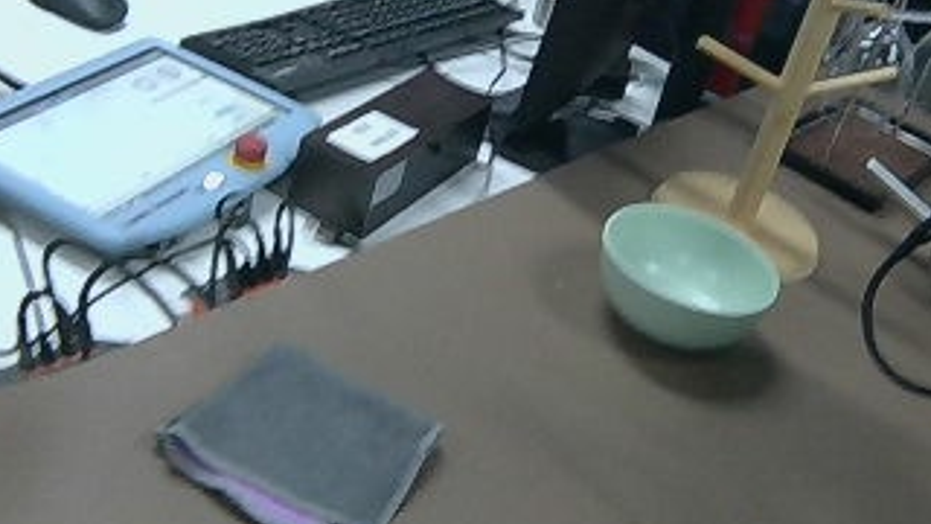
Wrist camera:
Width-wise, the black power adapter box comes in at 10 centimeters.
